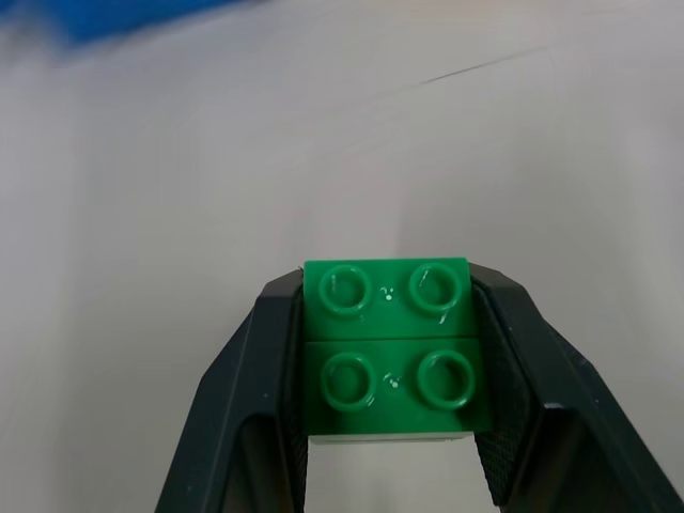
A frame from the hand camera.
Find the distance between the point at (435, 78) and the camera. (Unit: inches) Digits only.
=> 9.1
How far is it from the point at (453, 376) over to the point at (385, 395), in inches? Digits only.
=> 0.5
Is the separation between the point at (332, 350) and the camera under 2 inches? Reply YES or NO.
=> NO
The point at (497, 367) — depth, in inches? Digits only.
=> 2.7
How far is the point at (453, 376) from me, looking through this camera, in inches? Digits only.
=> 2.9
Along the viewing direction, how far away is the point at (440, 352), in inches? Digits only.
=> 2.9
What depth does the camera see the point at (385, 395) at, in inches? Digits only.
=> 2.9
